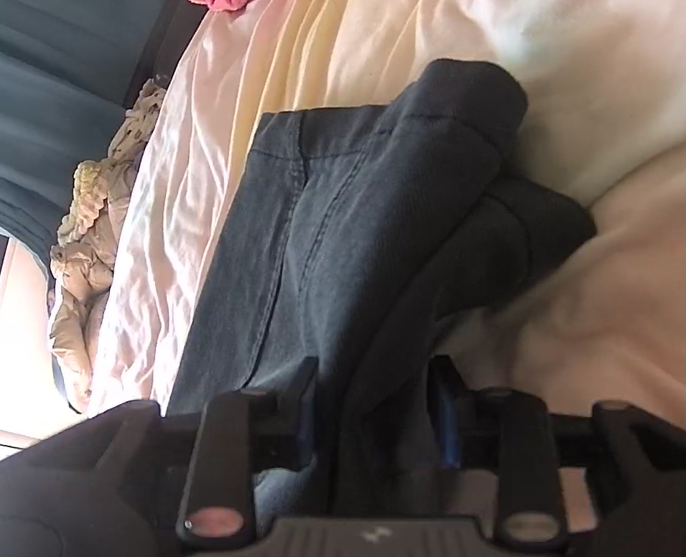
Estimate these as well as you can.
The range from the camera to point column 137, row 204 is 0.612 metres.
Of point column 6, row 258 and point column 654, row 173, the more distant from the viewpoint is point column 6, row 258.
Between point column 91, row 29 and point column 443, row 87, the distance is 1.762 metres.
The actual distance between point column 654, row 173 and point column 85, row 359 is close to 1.268 metres.
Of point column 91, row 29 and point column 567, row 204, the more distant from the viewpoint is point column 91, row 29.
